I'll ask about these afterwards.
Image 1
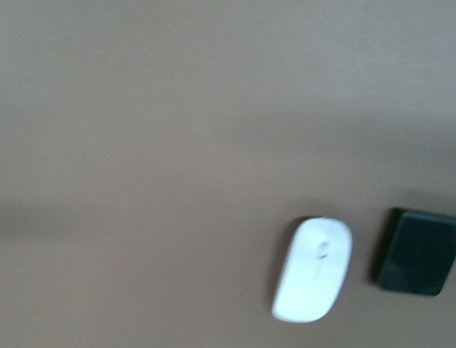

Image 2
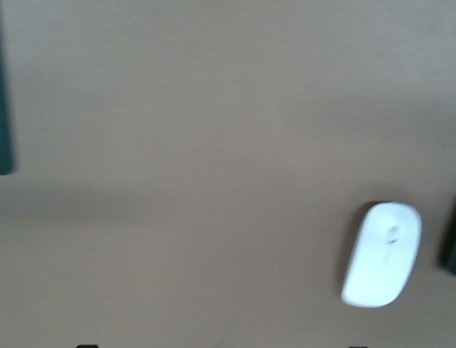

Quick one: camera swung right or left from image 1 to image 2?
left
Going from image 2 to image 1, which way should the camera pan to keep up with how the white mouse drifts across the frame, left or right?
left
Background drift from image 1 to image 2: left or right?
right
